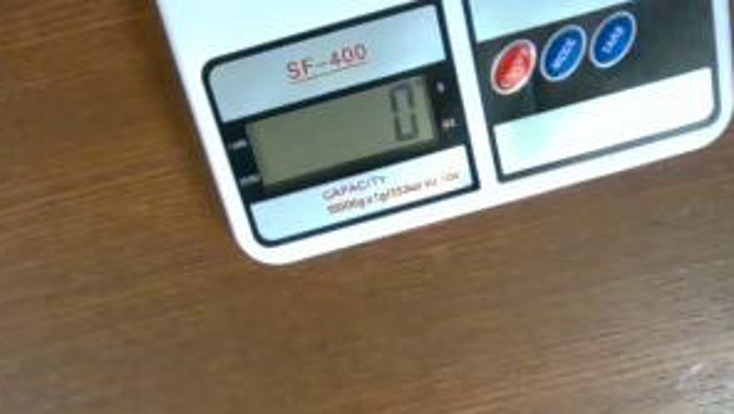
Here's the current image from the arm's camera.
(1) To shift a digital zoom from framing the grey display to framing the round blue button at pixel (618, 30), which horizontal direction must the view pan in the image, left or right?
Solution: right
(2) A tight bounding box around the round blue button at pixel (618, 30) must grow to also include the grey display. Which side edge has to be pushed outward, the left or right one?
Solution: left
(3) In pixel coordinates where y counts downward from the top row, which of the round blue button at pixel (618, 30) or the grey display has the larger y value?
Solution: the grey display
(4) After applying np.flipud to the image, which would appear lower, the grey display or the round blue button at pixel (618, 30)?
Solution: the round blue button
